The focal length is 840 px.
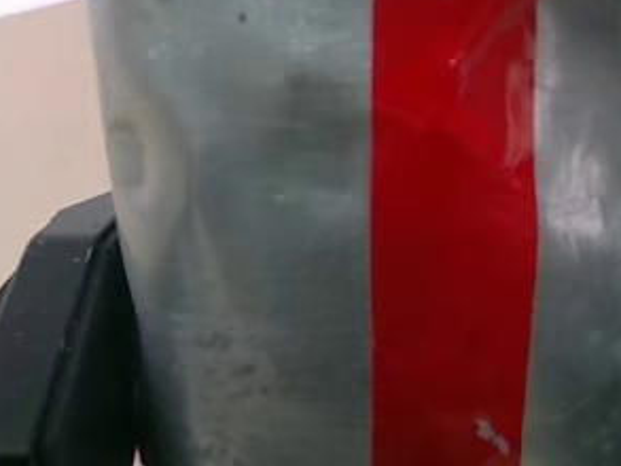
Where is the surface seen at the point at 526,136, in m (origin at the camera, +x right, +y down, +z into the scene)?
(0.015, -0.007, 0.058)

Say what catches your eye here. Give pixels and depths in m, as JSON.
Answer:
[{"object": "silvery jar", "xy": [242, 140], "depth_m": 0.058}]

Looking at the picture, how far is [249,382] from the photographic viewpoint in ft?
0.215

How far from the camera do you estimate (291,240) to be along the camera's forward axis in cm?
6.0

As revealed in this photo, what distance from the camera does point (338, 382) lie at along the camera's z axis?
0.064 metres

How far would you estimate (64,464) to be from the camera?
0.207 feet

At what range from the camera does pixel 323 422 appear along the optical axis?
6.6cm

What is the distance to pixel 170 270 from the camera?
6.4 cm

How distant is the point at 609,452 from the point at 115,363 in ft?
0.142

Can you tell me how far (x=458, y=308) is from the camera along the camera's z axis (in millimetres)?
62

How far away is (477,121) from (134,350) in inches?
1.58

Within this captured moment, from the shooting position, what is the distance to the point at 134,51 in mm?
60

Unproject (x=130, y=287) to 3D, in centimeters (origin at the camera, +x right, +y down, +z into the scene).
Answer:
(-1.5, 0.5, 7.1)

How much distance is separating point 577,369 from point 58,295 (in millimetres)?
43
